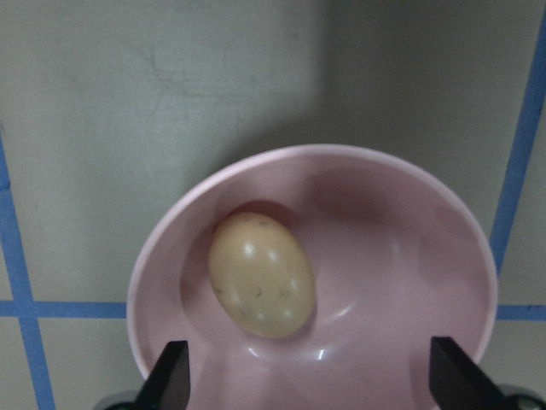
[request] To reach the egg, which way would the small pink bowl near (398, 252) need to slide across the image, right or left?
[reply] left
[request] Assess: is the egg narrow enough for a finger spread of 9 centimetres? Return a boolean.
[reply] true
